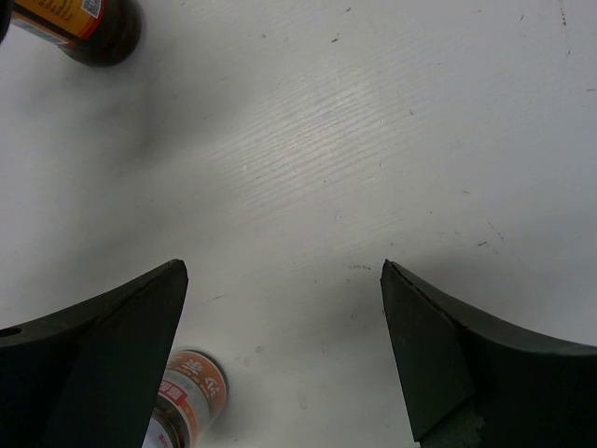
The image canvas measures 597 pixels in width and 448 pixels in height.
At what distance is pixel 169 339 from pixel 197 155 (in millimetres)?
180

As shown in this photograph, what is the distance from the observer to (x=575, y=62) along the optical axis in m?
0.227

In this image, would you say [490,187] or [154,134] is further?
[154,134]

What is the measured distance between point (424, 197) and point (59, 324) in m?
0.225

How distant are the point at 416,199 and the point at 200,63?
0.188 meters

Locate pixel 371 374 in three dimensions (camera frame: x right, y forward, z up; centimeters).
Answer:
(5.4, 27.0, -10.8)

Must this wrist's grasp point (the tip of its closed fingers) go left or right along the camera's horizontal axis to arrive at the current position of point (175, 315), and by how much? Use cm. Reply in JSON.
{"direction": "left", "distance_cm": 4.0}

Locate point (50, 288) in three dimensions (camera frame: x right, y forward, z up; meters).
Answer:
(-0.217, 0.316, -0.052)

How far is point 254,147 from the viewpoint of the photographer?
0.271m

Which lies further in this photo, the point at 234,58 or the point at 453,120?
the point at 234,58

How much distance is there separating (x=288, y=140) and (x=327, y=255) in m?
0.088

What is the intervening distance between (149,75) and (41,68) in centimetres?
9.9

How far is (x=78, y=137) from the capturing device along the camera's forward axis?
0.977 feet

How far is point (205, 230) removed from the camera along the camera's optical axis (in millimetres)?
284

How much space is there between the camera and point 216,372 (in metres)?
0.283

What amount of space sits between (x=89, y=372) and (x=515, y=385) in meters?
0.086

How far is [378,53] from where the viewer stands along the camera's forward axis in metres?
0.249

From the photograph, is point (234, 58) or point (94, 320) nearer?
point (94, 320)

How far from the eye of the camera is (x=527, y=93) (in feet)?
0.767

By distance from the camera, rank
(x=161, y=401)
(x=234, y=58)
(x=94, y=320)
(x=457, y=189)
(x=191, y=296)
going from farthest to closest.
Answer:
(x=191, y=296) > (x=234, y=58) > (x=457, y=189) > (x=161, y=401) > (x=94, y=320)

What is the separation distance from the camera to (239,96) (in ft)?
0.885

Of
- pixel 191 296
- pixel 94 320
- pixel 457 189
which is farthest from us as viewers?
pixel 191 296

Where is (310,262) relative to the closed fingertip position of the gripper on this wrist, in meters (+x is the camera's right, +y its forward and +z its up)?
(0.015, 0.122, -0.008)

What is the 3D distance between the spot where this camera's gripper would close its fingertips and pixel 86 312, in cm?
7.5

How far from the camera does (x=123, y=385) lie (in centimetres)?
9.7

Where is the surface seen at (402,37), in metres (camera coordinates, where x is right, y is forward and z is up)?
(0.070, 0.245, 0.130)

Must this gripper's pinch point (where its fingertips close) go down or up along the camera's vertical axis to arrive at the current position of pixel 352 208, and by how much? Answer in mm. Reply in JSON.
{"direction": "up", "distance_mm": 32}
